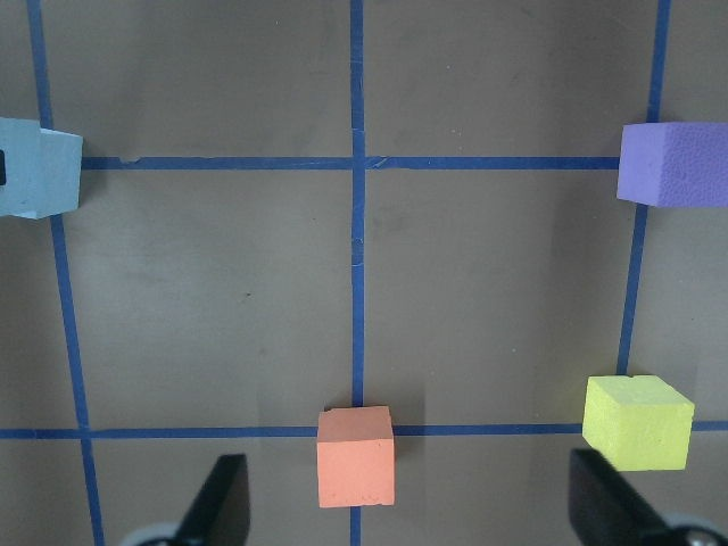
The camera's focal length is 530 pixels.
the resting block @ (355, 444) real width:
60 millimetres.
camera depth of the resting block @ (355, 444):
417 millimetres.
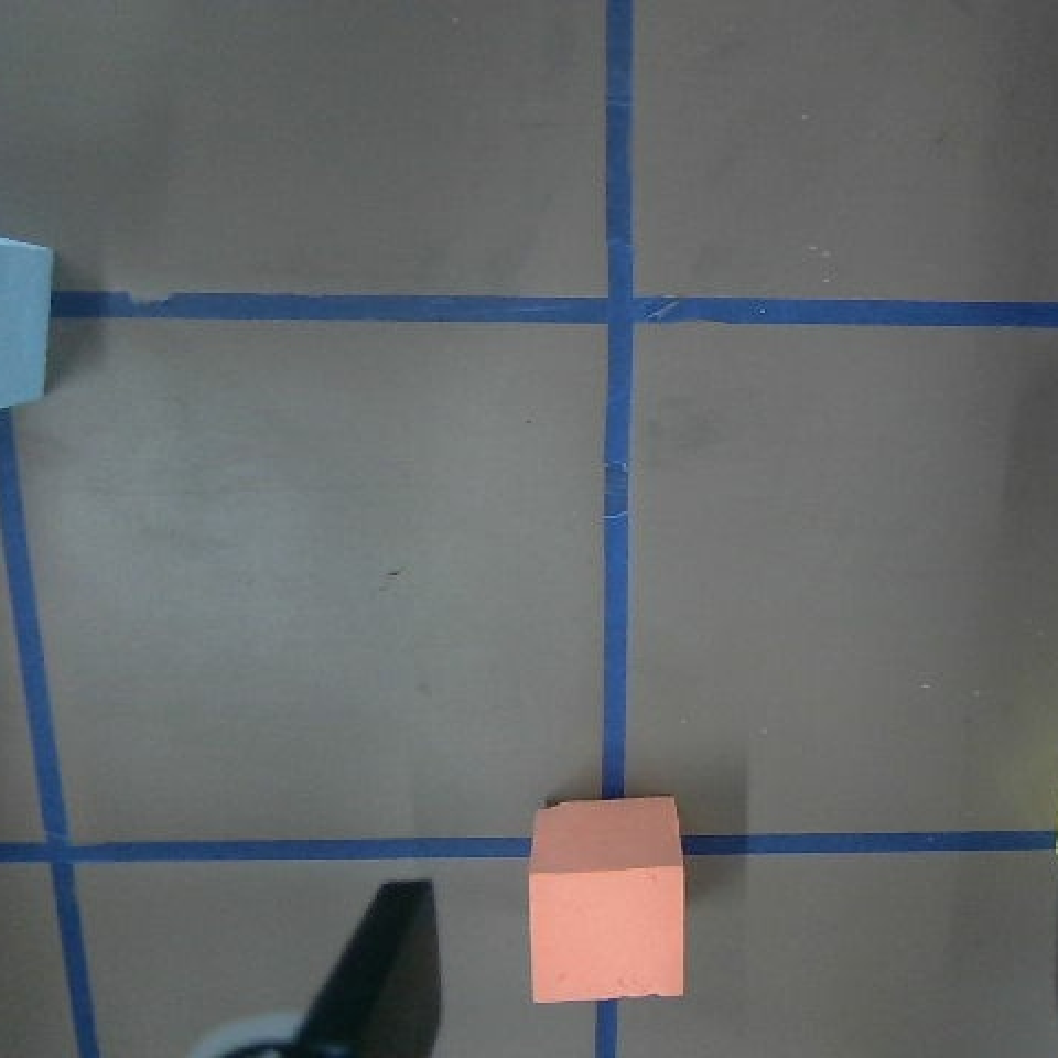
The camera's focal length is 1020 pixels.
camera depth of the resting block @ (605, 860):
409 millimetres.
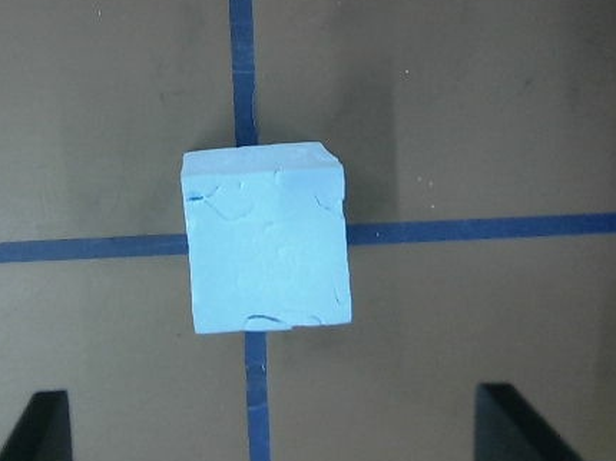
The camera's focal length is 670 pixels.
camera depth of the resting block:
244 millimetres.
